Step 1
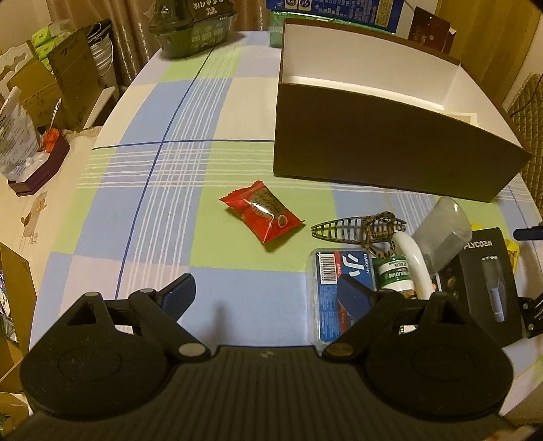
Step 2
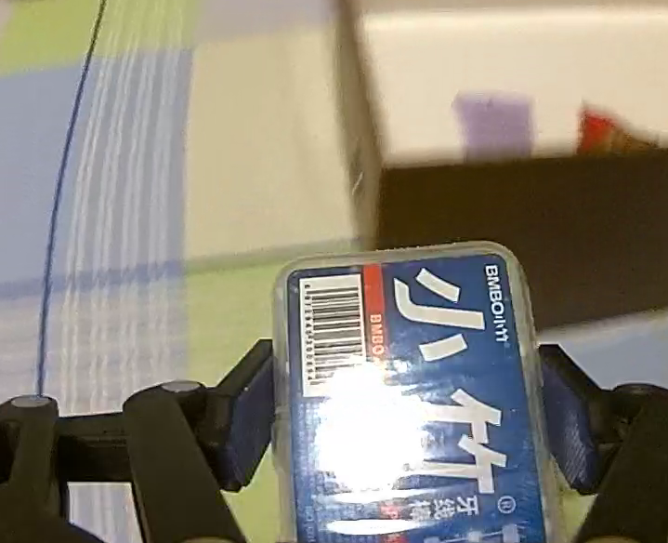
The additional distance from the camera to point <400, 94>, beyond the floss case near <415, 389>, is 270mm.
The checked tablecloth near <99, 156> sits 374mm from the camera.
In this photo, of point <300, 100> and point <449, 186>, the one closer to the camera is point <449, 186>.
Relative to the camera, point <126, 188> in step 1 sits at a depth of 276mm.
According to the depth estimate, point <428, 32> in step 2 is 430mm from the camera.
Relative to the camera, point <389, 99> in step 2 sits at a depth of 393mm.
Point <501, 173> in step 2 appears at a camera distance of 212mm.
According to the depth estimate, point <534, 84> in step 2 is 401mm from the camera.
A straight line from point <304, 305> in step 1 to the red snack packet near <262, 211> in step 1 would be 94mm long.
